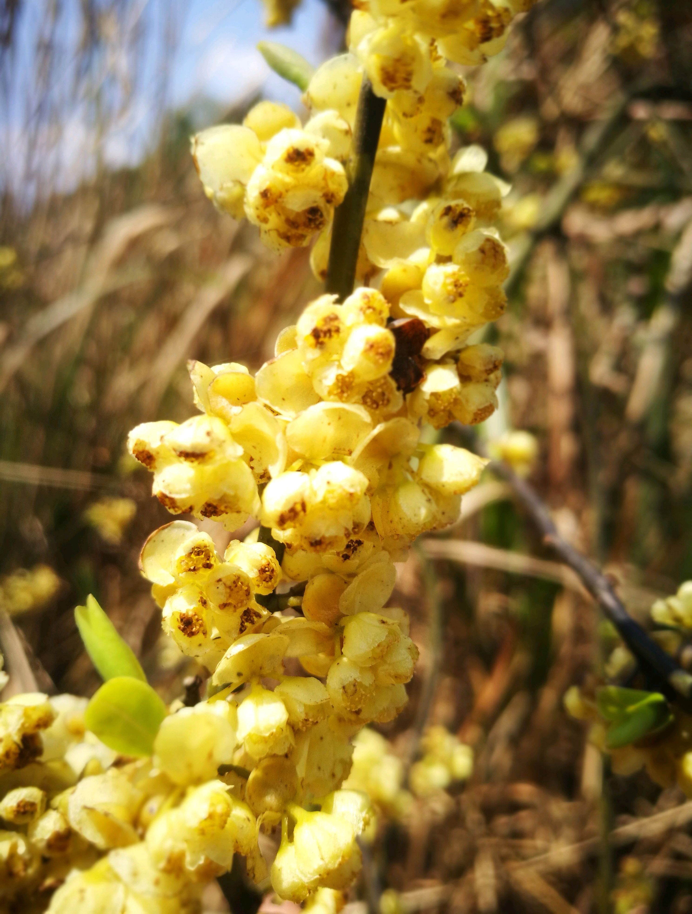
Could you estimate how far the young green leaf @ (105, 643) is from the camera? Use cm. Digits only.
6.1
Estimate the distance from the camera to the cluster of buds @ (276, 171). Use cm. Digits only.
6.1
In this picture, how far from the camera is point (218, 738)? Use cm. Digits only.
5.6
